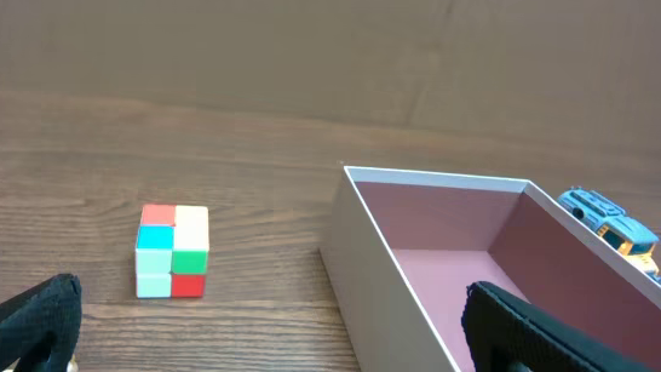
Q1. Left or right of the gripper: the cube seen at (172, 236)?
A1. left

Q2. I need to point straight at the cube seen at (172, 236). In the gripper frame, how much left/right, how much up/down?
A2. left 73 mm and down 102 mm

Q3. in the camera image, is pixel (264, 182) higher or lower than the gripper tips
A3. higher

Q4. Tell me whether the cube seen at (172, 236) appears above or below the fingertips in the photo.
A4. above

